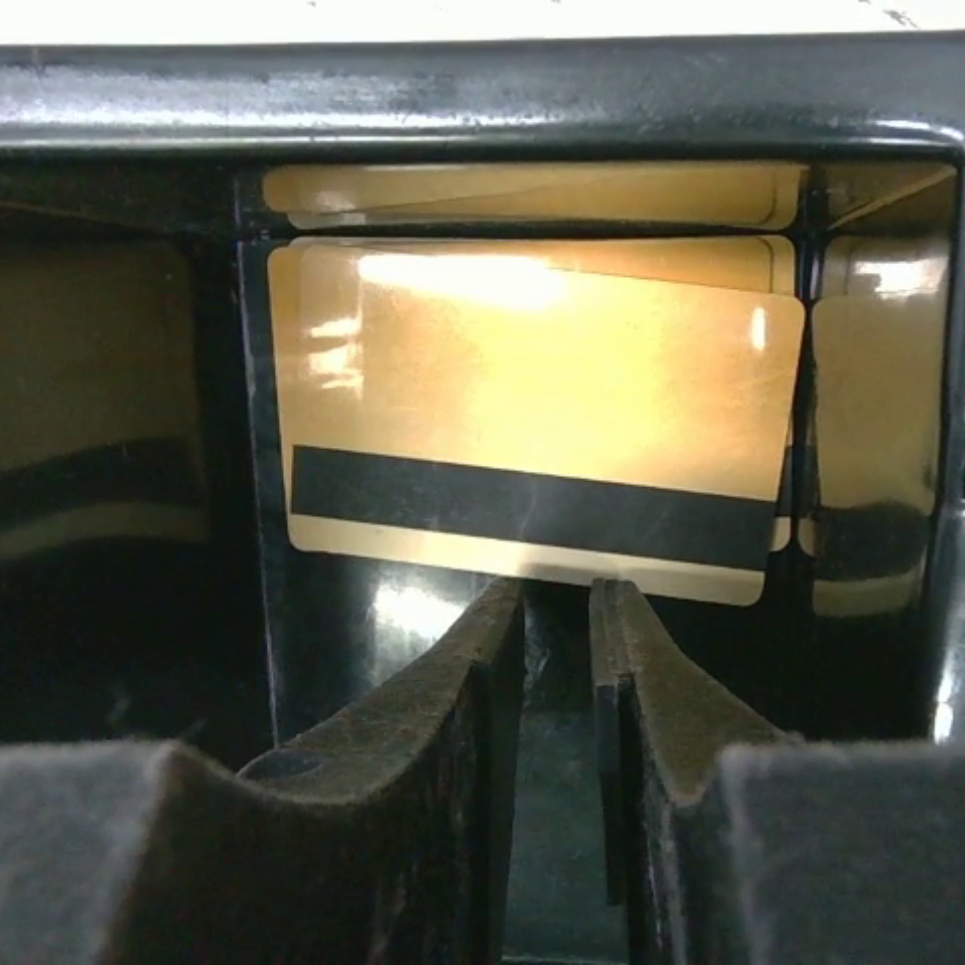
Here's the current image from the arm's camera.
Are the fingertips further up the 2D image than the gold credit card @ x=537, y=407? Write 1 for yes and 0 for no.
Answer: 0
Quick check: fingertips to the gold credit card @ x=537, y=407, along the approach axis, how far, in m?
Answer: 0.024 m
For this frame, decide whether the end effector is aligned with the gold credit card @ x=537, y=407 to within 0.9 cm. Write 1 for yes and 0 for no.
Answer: 0
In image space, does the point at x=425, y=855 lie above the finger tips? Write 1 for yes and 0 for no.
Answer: 0
